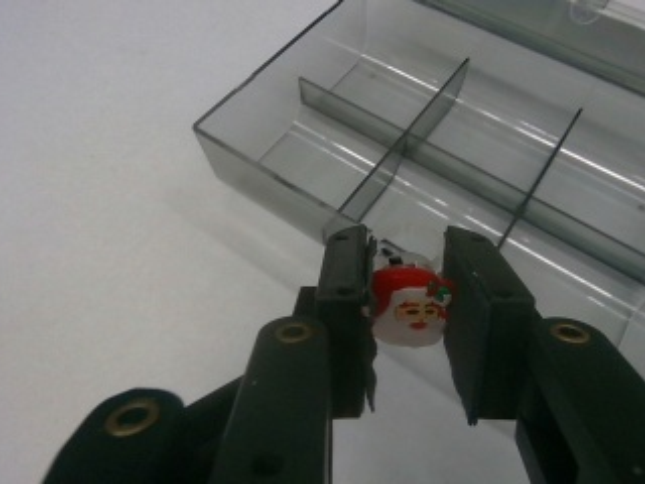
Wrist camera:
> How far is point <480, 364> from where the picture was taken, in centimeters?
7.5 cm.
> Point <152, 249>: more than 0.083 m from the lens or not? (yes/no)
Yes.
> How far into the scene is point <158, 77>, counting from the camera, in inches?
9.8 in.
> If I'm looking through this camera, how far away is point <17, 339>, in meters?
0.183 m.
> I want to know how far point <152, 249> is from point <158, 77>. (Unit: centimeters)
10.8 cm.
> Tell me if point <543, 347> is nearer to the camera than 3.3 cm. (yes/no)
No.
